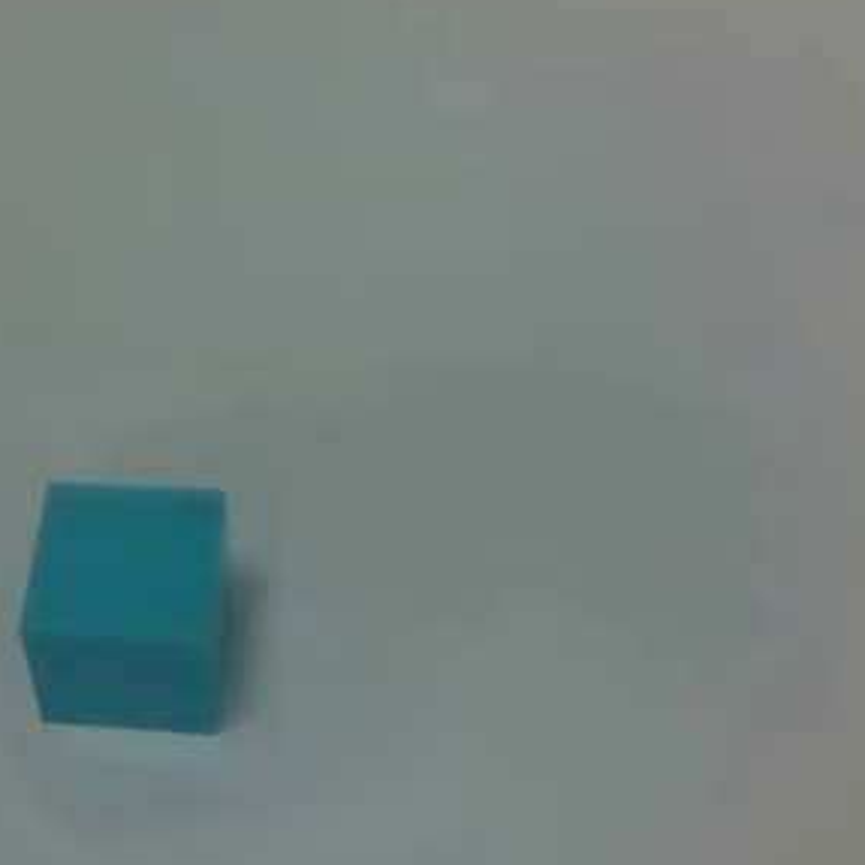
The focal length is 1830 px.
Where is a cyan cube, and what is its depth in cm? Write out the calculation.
Location: (122, 625)
Opposite edges: (120, 725), (130, 487)
Apparent size = sqrt((130 - 120)**2 + (725 - 487)**2) = 238 px
Real size ~ 5.3 cm
Depth = focal length * real size / apparent size = 1830 * 5.3 / 238 = 40.8 cm
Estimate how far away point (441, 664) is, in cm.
42.0
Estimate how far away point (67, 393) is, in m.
0.475
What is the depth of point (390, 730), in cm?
40.9
